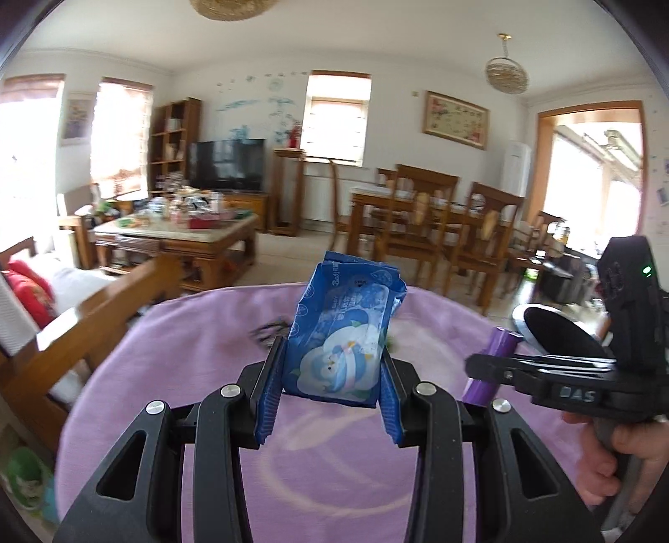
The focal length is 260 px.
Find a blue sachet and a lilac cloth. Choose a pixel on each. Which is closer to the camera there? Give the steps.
Blue sachet: at (349, 300), depth ~ 11.8 cm
Lilac cloth: at (328, 478), depth ~ 15.8 cm
Depths: 11.8 < 15.8
Closer: blue sachet
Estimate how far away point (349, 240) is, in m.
2.08
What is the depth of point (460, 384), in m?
0.26
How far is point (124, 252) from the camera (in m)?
1.75
